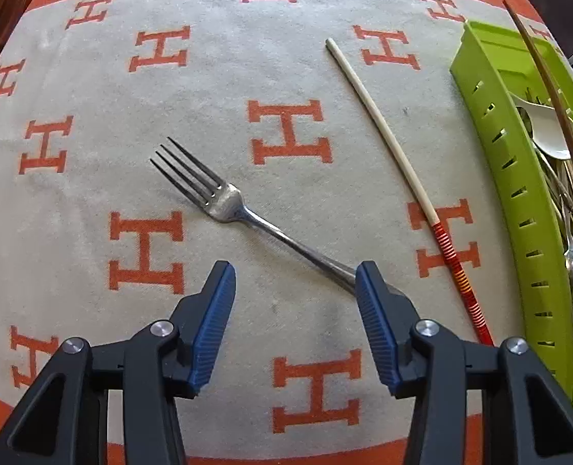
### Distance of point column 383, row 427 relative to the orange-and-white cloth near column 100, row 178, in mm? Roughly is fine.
219

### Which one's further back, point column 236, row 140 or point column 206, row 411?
point column 236, row 140

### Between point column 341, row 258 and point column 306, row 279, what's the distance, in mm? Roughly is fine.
22

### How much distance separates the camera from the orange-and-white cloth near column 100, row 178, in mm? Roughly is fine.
166

